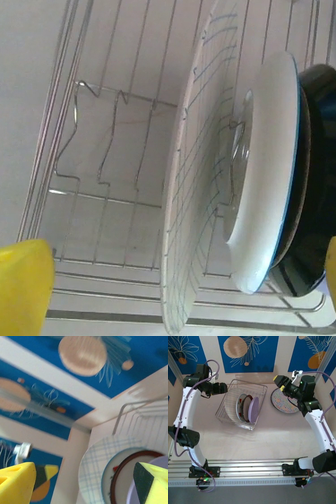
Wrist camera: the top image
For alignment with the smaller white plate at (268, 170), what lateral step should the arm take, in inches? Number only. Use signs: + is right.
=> 2.0
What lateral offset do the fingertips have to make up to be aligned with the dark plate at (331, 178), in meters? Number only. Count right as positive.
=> 0.095
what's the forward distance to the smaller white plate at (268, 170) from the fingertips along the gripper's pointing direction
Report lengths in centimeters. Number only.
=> 11.7
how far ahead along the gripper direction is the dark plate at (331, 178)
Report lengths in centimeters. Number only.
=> 12.4
